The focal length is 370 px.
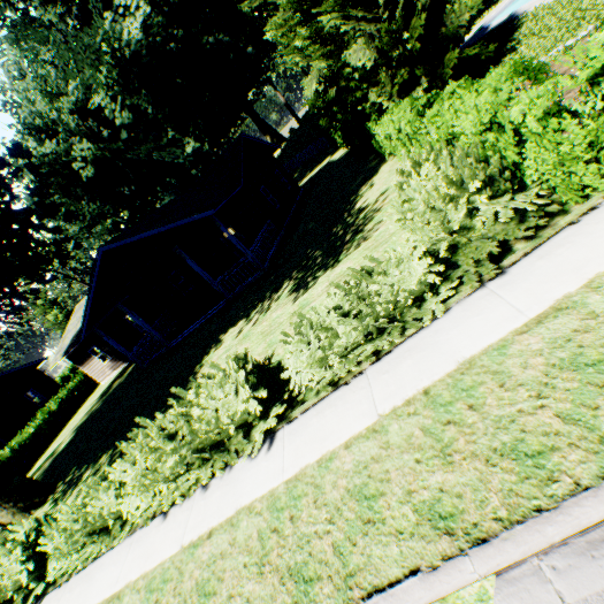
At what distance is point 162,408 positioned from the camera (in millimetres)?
12914

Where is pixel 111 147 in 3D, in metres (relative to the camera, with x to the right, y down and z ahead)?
(-14.09, -11.38, 27.87)

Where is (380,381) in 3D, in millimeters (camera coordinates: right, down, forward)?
(1181, 1196, 5462)

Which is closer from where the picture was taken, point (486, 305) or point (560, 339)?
point (560, 339)

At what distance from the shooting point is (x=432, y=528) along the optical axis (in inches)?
132

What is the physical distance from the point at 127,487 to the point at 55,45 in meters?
24.9

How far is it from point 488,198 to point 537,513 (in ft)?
14.3

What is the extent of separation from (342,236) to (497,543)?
1078 cm

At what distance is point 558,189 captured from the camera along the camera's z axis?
5.16 metres

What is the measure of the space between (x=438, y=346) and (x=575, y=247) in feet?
6.95

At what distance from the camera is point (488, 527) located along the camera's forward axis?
304 centimetres

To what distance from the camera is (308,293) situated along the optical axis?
10.9 metres

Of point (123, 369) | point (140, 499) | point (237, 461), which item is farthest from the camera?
point (123, 369)

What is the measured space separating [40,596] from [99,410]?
1501cm

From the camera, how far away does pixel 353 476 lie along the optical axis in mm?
4478

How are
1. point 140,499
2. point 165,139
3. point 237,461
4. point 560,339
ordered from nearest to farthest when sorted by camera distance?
point 560,339 < point 237,461 < point 140,499 < point 165,139

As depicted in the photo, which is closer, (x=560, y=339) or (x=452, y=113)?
(x=560, y=339)

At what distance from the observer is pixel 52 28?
92.8 ft

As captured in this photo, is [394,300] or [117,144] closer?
[394,300]

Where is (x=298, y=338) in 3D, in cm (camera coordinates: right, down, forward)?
(-5, 64, 628)

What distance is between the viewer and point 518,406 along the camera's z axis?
143 inches

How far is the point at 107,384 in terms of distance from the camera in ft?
91.9

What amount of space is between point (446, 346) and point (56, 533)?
30.5ft
